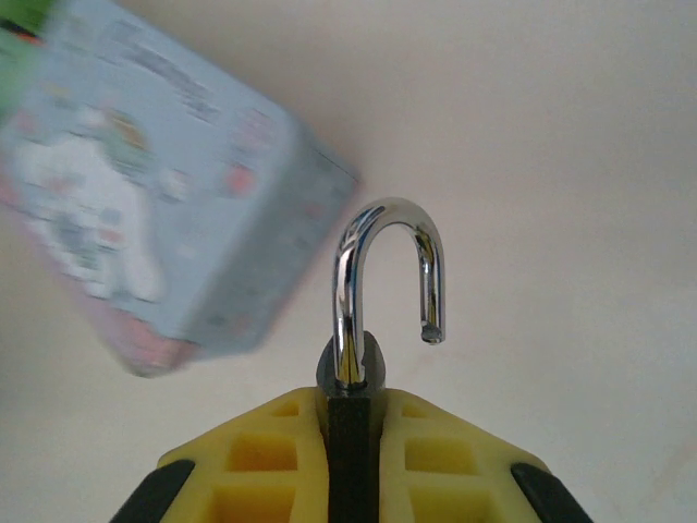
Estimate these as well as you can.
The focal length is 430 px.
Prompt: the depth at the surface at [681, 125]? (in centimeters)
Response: ~17.5 cm.

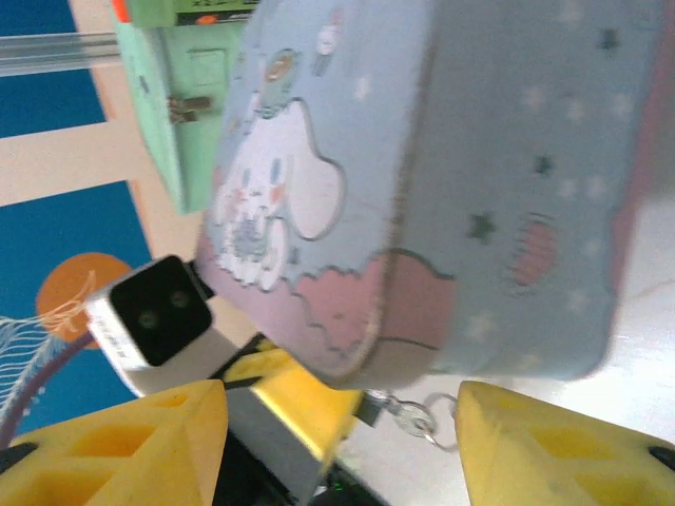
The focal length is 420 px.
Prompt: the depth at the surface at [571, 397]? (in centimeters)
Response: ~18.0 cm.

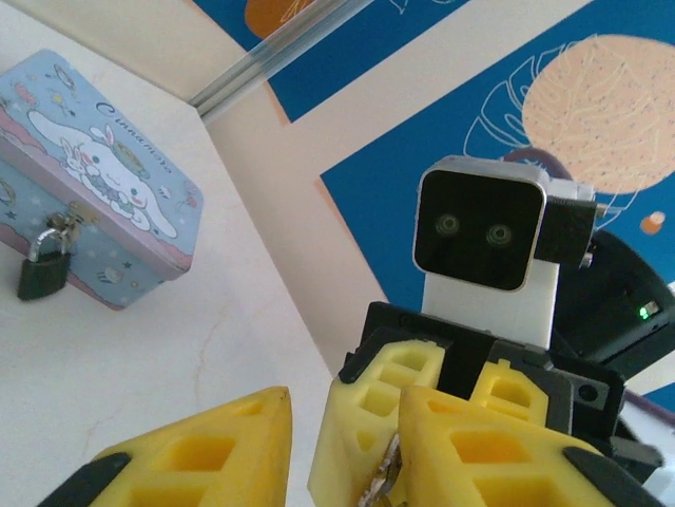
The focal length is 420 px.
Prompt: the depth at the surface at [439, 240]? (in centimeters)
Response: ~15.4 cm.

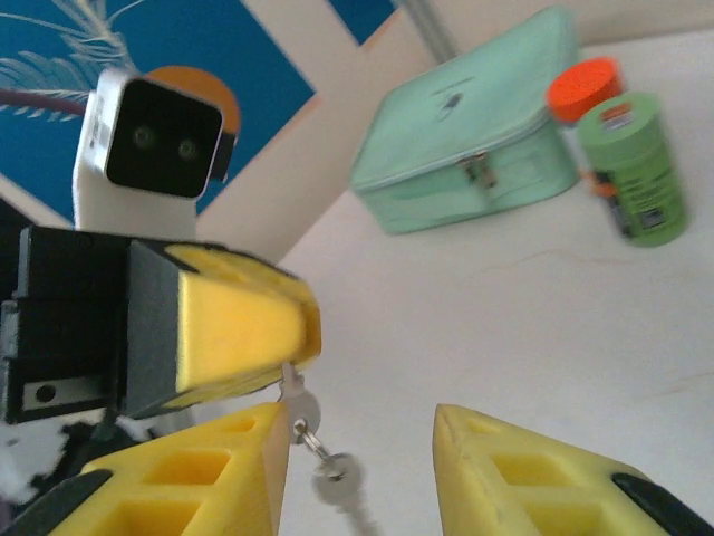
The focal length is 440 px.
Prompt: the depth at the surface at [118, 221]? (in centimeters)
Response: ~17.5 cm.

